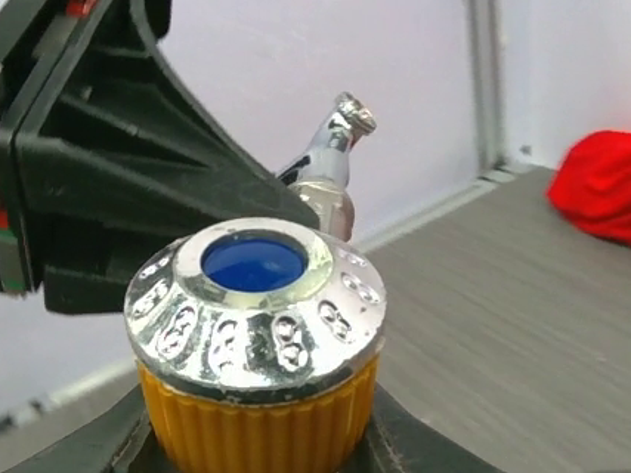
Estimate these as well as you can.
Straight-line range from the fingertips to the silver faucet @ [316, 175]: 9.0 cm.
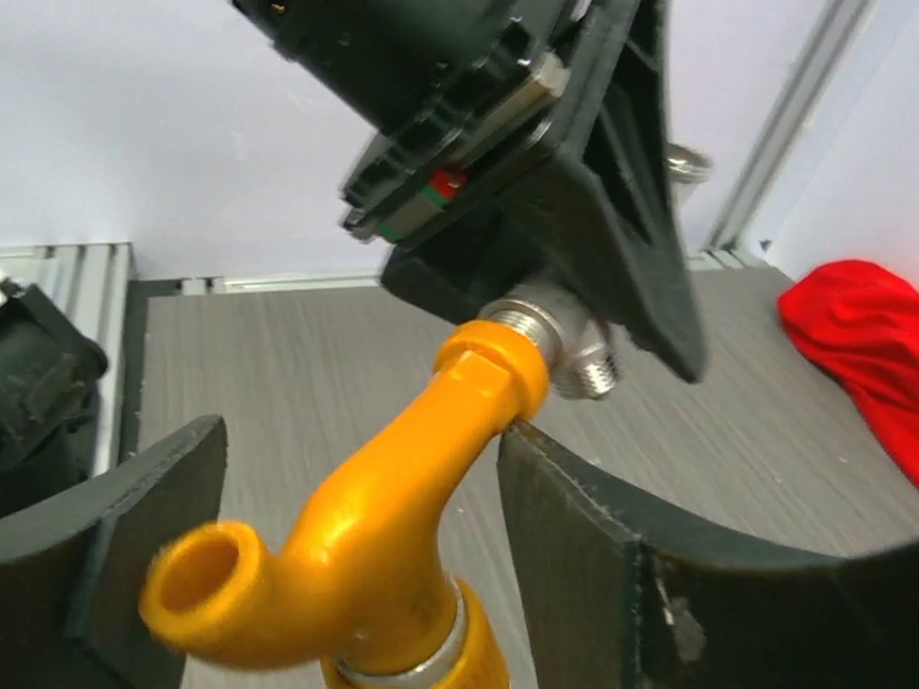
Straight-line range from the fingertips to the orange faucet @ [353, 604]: 5.1 cm.
